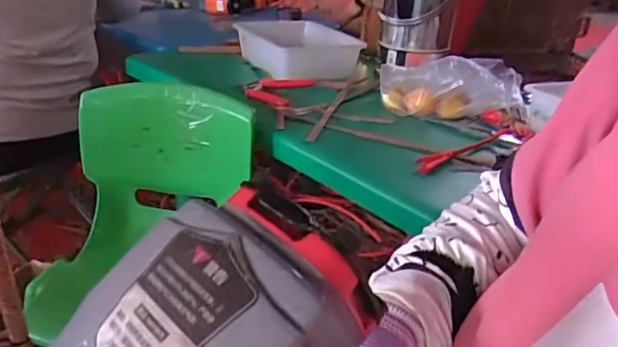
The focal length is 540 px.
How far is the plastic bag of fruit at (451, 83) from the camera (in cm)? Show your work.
Edge pixels: (379, 89), (521, 83)
True span ≈ 25.0 cm
Span in pixels = √((521 - 379)² + (89 - 83)²) = 142 px
Depth = focal length · true span / span in pixels = 540 · 25.0 / 142 = 95.1 cm
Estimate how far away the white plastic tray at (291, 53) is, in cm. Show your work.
Edge pixels: (239, 42), (366, 45)
True span ≈ 27.6 cm
Span in pixels = √((366 - 239)² + (45 - 42)²) = 127 px
Depth = focal length · true span / span in pixels = 540 · 27.6 / 127 = 117.4 cm
